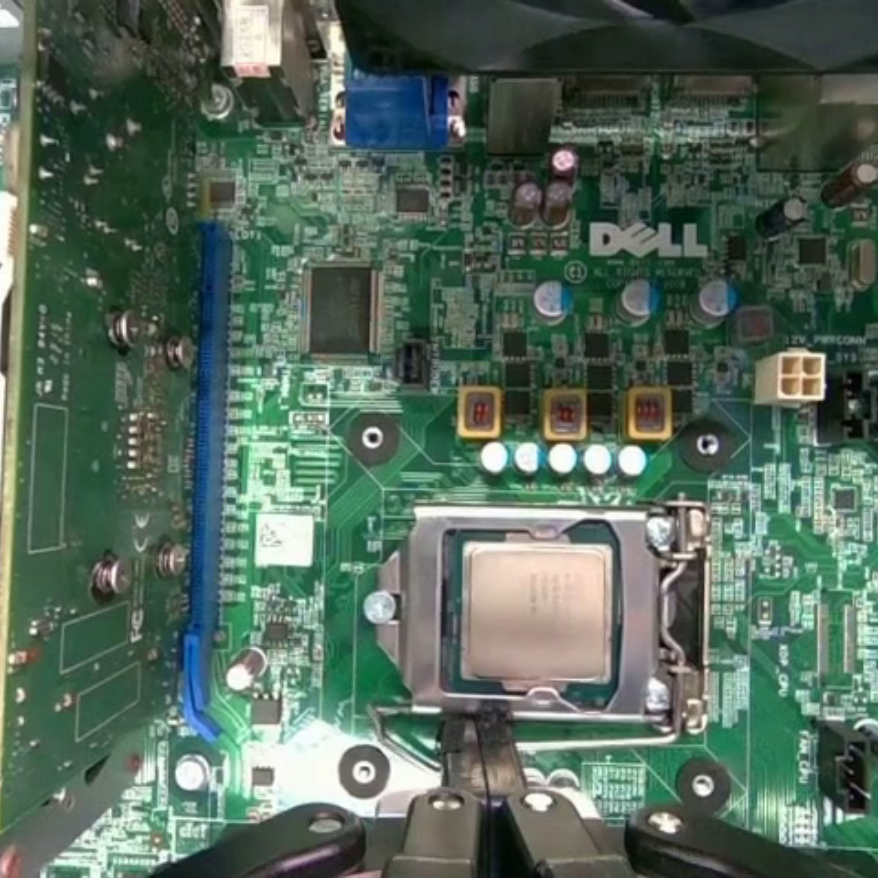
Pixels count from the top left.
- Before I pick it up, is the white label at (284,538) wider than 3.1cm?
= no
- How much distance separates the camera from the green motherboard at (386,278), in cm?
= 16.7
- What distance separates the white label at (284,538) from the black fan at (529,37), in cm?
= 11.1
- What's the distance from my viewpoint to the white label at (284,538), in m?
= 0.165
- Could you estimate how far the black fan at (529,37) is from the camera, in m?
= 0.111
